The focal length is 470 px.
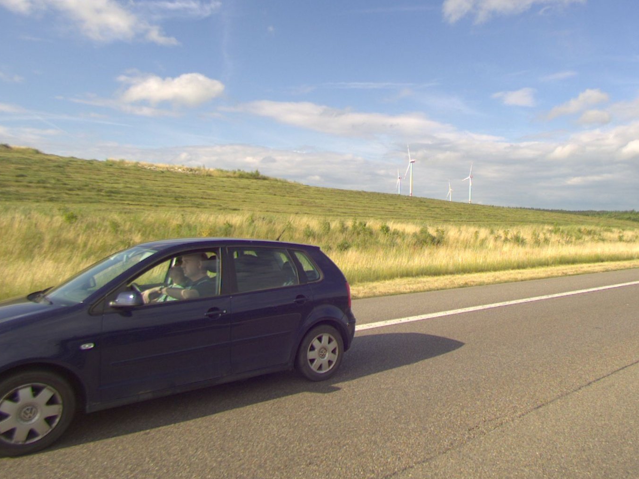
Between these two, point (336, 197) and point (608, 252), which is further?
point (336, 197)

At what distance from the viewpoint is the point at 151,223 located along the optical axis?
29127 millimetres

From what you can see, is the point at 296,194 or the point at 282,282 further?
the point at 296,194

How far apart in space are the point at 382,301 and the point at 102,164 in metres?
62.5

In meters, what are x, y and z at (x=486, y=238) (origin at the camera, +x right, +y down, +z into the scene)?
(14.21, -0.07, 38.53)

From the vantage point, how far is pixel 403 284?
1428 cm

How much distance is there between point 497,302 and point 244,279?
724 cm

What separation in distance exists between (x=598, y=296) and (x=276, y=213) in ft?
115

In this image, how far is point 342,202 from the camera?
60.8 meters

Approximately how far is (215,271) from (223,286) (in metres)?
0.25

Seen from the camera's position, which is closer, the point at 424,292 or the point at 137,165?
the point at 424,292

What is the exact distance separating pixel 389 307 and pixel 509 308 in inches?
93.8

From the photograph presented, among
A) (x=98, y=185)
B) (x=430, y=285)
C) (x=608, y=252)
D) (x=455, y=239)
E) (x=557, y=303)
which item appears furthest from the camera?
(x=98, y=185)

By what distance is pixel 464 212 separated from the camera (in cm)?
7139

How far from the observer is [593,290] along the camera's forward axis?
1188cm

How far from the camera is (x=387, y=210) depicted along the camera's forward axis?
197ft

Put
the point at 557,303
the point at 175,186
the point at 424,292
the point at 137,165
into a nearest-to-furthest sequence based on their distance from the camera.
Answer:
1. the point at 557,303
2. the point at 424,292
3. the point at 175,186
4. the point at 137,165

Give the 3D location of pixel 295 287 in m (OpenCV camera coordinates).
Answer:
(-0.23, 0.45, 4.61)

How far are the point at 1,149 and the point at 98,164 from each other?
559 inches

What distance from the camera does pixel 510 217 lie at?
240 feet

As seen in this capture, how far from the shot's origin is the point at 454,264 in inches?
724

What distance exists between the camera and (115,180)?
4975 centimetres

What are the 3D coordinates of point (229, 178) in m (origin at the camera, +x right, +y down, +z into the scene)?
(-14.16, -9.42, 76.26)
